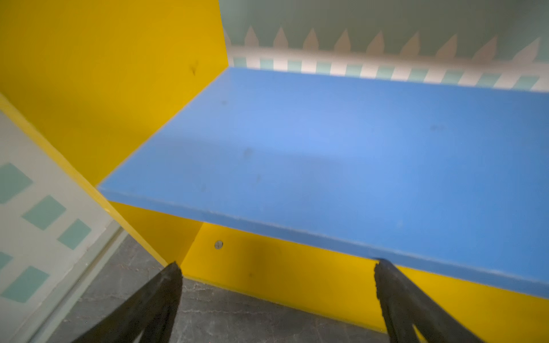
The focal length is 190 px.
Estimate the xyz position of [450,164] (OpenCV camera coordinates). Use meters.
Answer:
(0.114, -0.001, 0.126)

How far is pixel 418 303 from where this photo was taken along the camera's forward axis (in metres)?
0.06

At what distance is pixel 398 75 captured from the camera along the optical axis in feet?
1.24

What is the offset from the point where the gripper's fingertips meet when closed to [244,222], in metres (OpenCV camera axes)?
(-0.017, -0.023, 0.006)

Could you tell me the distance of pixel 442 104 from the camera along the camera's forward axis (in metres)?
0.18

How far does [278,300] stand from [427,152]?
0.587ft

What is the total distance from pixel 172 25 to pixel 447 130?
231mm

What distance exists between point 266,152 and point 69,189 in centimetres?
28.5

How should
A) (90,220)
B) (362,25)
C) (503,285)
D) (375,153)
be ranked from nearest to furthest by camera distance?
(503,285) → (375,153) → (90,220) → (362,25)

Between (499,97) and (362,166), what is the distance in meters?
0.19

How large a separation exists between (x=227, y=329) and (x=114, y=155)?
169mm

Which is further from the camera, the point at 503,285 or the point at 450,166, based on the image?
the point at 450,166

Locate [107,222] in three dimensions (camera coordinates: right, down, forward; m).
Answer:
(-0.263, 0.081, 0.297)

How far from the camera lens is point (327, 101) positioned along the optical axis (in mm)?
185

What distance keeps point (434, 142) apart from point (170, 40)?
21.5 cm

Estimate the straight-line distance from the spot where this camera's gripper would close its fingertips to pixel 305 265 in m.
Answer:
0.13

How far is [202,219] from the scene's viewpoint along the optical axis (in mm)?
108

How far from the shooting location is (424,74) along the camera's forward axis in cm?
36.8

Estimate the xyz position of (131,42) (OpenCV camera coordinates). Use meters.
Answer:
(-0.092, -0.073, 0.121)

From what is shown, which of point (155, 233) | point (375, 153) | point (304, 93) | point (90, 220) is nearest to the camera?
point (375, 153)

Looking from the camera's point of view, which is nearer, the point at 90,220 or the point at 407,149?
the point at 407,149

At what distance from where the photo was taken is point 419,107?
0.579 ft

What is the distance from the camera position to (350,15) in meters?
0.33

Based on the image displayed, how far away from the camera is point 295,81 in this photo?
0.714 feet

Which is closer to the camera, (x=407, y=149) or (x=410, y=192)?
(x=410, y=192)

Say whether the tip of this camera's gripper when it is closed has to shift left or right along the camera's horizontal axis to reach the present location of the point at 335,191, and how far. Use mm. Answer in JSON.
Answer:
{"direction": "right", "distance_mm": 34}

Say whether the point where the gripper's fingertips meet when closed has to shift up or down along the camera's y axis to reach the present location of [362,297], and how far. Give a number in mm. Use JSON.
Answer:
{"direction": "down", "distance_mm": 72}
